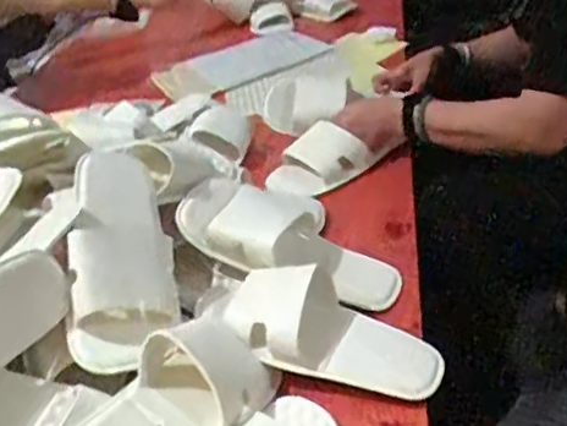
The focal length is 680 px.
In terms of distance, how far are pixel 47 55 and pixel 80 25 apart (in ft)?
0.360

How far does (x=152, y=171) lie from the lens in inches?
31.57

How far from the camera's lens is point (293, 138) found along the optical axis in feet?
3.144

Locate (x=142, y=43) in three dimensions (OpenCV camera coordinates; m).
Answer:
(-0.289, -0.347, 1.413)

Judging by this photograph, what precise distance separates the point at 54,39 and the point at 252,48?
42.8 cm

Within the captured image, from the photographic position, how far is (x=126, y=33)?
1.407 metres

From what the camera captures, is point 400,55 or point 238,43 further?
point 238,43

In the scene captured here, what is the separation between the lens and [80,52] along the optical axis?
1456mm

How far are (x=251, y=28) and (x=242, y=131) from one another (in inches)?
15.37

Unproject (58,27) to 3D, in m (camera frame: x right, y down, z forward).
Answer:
(-0.463, -0.381, 1.427)

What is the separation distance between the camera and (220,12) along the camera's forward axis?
4.371 feet

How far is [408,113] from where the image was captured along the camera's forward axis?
0.879m

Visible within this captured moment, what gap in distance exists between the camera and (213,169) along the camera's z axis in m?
0.812

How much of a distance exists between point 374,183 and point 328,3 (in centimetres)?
52.6

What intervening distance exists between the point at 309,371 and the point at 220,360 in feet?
0.284

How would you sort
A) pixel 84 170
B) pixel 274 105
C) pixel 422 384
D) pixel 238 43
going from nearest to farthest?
pixel 422 384 → pixel 84 170 → pixel 274 105 → pixel 238 43

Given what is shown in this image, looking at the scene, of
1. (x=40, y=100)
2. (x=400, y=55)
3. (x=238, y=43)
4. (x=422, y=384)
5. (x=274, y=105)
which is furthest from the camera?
(x=40, y=100)

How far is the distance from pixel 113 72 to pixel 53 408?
981 mm

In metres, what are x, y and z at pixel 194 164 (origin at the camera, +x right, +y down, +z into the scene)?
(-0.102, -0.056, 0.796)

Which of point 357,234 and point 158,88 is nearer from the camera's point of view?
point 357,234

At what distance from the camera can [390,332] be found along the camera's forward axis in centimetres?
68.8

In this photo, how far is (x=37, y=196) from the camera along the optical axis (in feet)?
2.652
